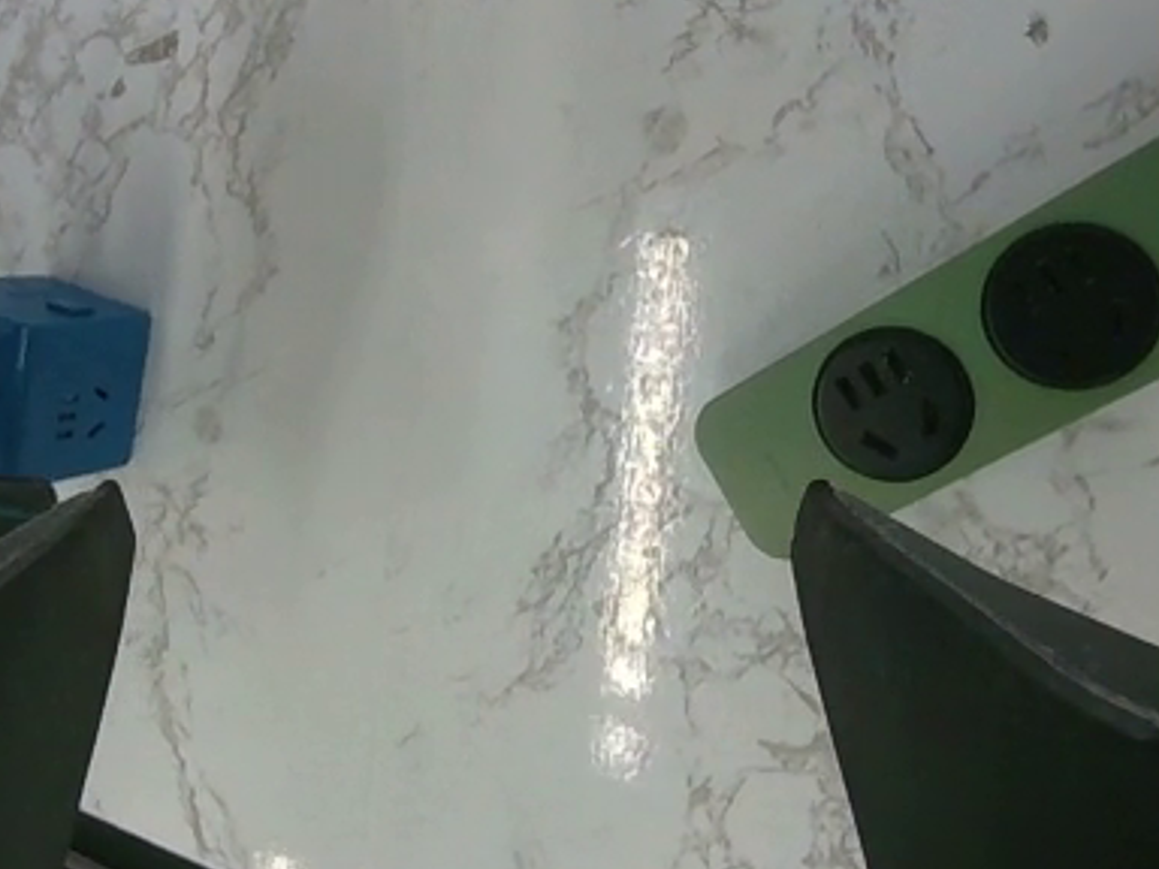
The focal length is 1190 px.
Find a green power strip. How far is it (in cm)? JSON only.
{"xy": [759, 436], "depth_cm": 29.7}
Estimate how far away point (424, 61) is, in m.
0.367
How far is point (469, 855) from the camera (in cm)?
38.4
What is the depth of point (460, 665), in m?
0.379
